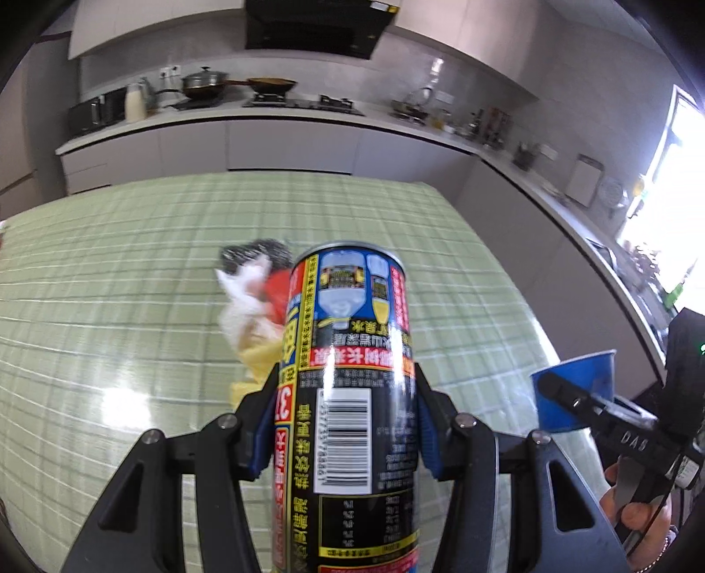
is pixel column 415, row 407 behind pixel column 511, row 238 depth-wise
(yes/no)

no

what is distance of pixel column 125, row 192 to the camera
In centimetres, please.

34.6

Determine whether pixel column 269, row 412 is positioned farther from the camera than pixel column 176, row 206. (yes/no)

no

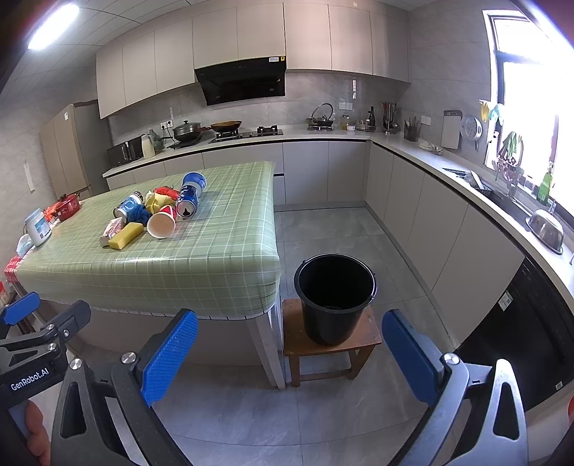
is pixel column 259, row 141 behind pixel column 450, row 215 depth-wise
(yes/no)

yes

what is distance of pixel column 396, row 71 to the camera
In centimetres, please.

159.7

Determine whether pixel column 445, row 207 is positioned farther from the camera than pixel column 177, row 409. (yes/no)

yes

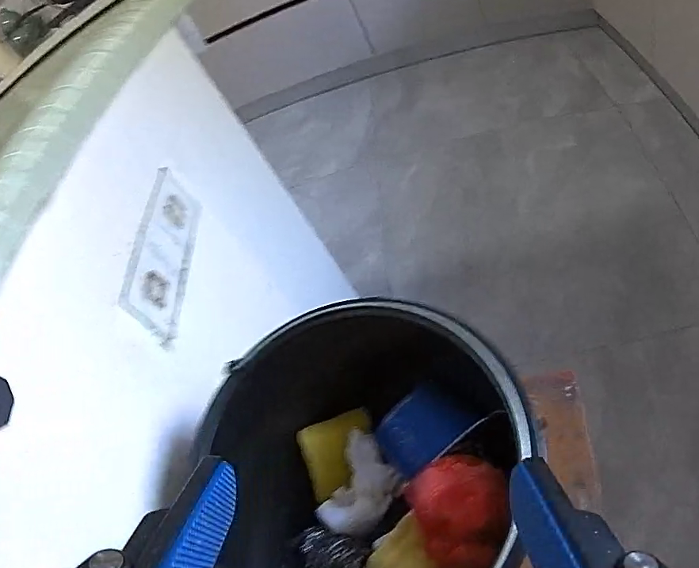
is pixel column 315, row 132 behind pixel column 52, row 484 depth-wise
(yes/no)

yes

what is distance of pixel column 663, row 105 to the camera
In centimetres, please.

122.0

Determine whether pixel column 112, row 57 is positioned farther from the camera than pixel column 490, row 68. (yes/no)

no

